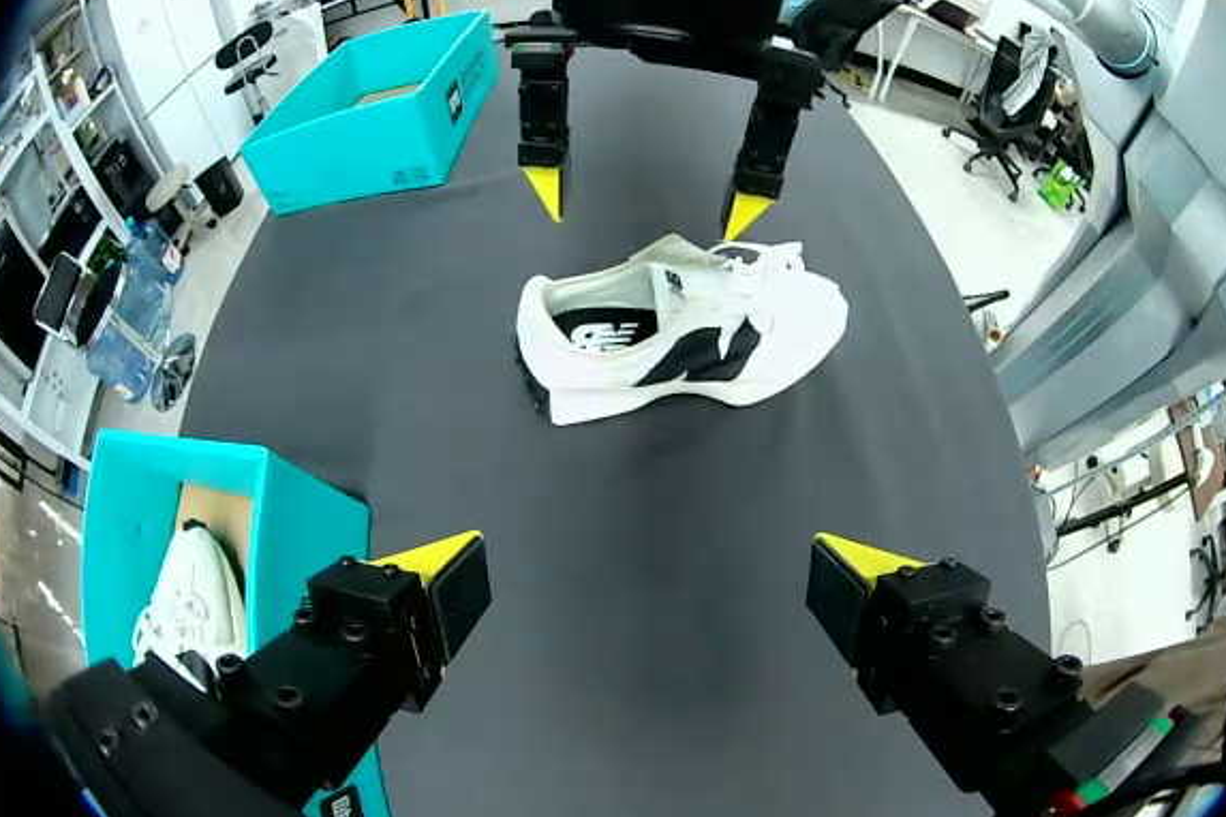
If the shoe @ x=728, y=321 and the shoebox @ x=381, y=114 are sorted by x with reverse=True, which ends up last, the shoe @ x=728, y=321 or the shoebox @ x=381, y=114? the shoebox
Which way should the wrist camera pan, left or right, to bring the shoebox @ x=381, y=114 to the middle of the image? left
Measuring in pixels up from the bottom edge of the photo, is the shoebox @ x=381, y=114 at a lesser height than the insole @ x=600, y=328? no
Using screen coordinates where y increases downward, is the dy needed to move a cursor from the shoebox @ x=381, y=114 to the insole @ x=600, y=328 positive or negative? positive
